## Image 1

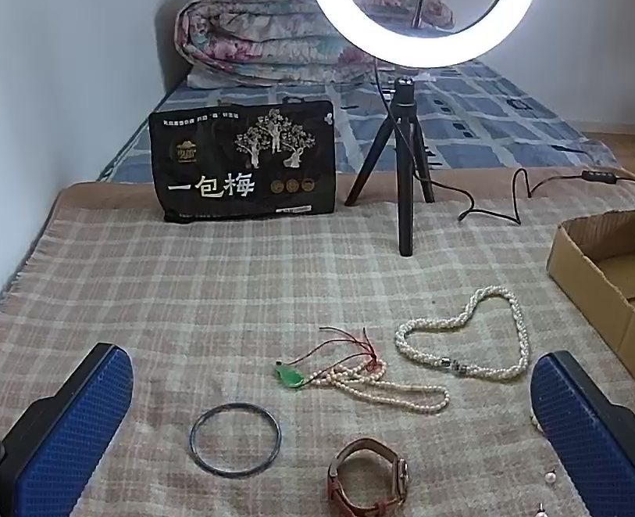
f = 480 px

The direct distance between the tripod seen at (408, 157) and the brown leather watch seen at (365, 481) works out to 14.6 inches.
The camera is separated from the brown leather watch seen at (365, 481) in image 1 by 12.8 inches.
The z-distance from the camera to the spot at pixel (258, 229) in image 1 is 24.0 inches.
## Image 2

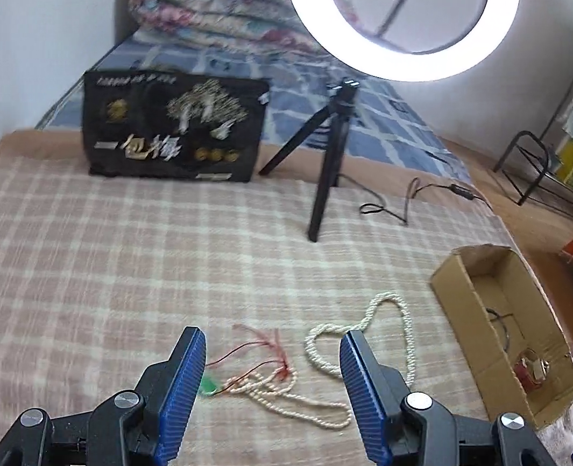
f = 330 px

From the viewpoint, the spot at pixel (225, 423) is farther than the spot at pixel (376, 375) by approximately 6.0 inches.
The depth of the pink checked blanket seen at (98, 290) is 11.3 inches.
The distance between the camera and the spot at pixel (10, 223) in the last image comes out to 11.7 inches.
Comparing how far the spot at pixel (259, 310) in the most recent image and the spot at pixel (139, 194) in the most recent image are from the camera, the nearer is the spot at pixel (259, 310) in the most recent image.
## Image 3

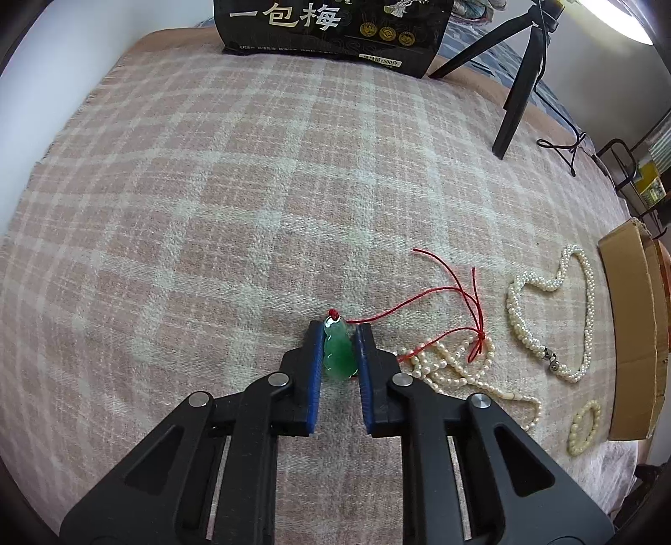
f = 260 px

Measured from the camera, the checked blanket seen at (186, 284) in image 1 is 20.2 inches away.
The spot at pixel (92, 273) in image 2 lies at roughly 11.7 inches from the camera.
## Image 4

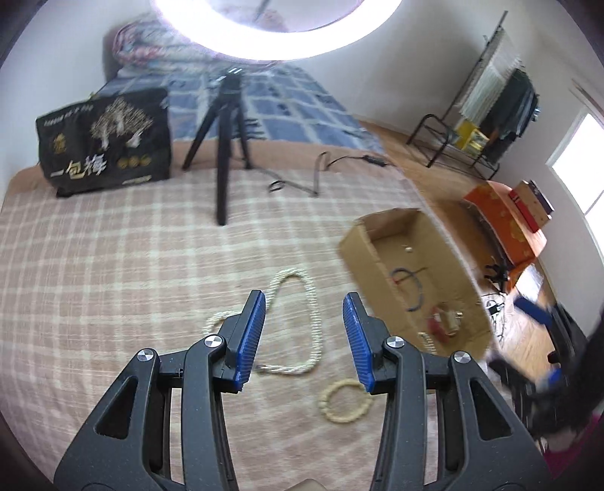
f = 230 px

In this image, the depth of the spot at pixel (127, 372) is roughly 2.1 inches.
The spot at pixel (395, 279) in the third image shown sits 5.1 inches from the camera.
